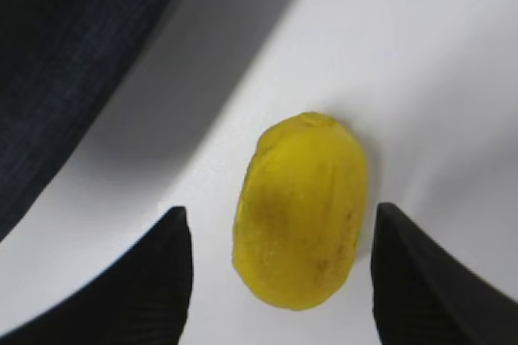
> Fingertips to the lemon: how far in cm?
3
